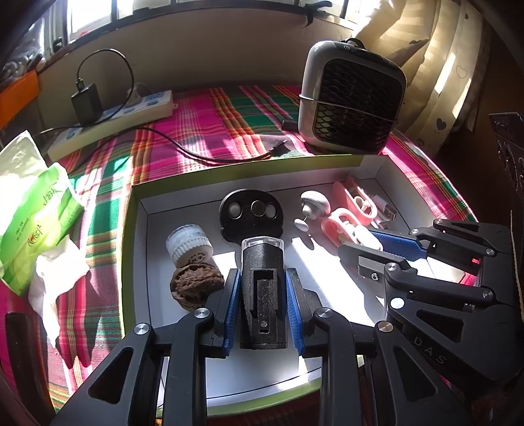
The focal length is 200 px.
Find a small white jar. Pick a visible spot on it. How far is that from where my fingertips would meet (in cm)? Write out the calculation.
Where the fingertips would meet: at (261, 275), depth ~ 13.1 cm
Small white jar: at (189, 244), depth ~ 11.2 cm
Ahead = object depth - fingertip depth = 11.2 - 13.1 = -1.9 cm
Right of the fingertips ~ -4.2 cm
Down from the fingertips ~ -2.2 cm
Straight-line distance = sqrt(ahead**2 + right**2 + down**2) = sqrt((-1.9)**2 + (-4.2)**2 + (-2.2)**2) = 5.1 cm
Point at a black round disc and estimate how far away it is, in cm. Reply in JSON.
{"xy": [251, 214], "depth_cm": 13.4}
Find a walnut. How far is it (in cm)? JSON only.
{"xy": [196, 286], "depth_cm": 10.0}
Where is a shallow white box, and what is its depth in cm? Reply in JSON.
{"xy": [140, 262], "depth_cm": 11.7}
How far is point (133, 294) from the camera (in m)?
0.094
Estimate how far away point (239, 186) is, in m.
0.158
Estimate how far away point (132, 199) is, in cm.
12.1
